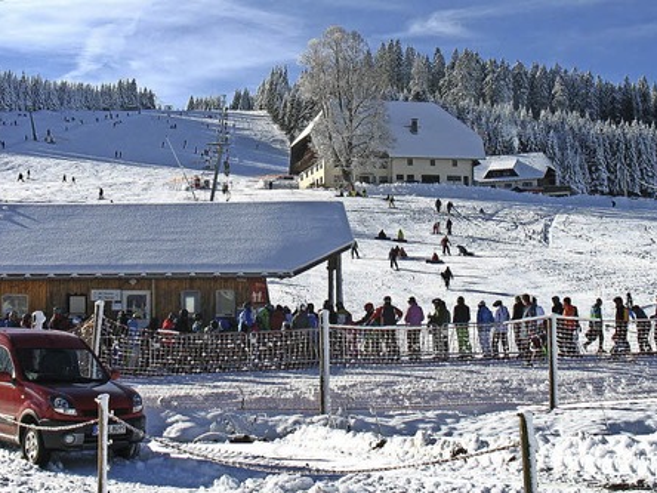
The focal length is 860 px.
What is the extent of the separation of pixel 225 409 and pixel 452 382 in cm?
466

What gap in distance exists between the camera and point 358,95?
73742mm

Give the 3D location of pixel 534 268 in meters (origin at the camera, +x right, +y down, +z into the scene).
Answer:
(9.64, 1.04, 40.92)

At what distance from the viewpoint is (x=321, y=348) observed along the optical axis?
1400 centimetres

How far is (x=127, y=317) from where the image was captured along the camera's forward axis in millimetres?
21109

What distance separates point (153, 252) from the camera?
23480 millimetres

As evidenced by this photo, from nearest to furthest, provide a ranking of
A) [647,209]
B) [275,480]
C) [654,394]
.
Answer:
[275,480]
[654,394]
[647,209]

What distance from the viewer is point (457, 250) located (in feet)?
151

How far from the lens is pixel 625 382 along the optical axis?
53.0 feet

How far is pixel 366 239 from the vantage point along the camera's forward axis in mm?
49121

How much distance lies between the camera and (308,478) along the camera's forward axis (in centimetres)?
923

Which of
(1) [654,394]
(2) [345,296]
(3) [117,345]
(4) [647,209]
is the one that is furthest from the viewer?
(4) [647,209]

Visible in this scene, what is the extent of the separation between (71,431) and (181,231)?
46.8 feet

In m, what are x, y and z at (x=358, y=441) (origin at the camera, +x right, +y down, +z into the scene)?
(0.42, 2.70, 11.95)

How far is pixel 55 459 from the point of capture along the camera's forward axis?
1097cm

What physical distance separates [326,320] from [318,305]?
19497 millimetres

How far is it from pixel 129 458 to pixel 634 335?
14.2m

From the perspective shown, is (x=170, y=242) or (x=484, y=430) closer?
(x=484, y=430)

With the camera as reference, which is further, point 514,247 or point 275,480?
point 514,247

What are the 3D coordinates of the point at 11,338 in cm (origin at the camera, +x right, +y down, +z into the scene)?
(-444, 128, 1184)

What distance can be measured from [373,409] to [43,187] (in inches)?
2585

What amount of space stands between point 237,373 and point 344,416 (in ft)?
19.8

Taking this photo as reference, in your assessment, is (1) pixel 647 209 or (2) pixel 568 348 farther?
(1) pixel 647 209
